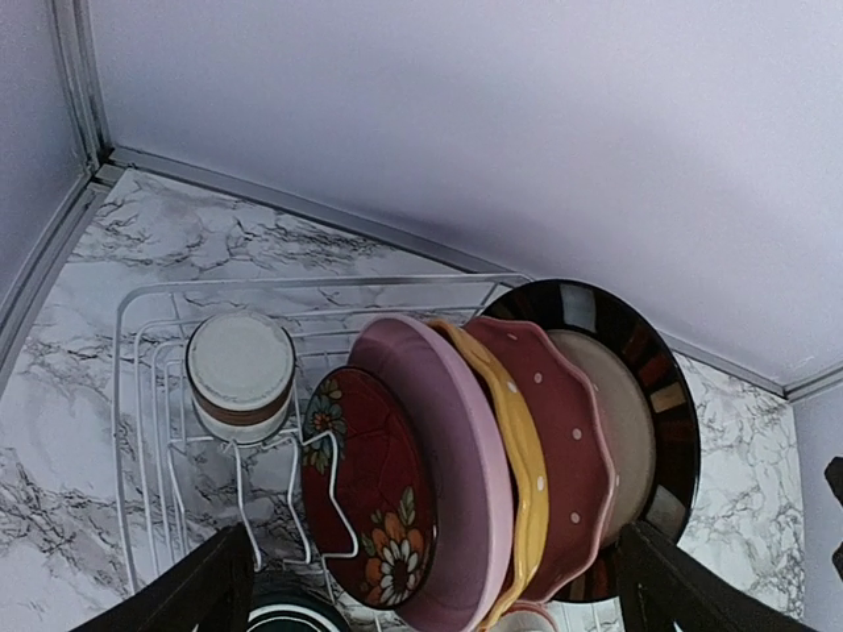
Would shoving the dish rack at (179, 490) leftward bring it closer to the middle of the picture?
no
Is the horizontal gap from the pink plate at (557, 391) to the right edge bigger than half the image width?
no
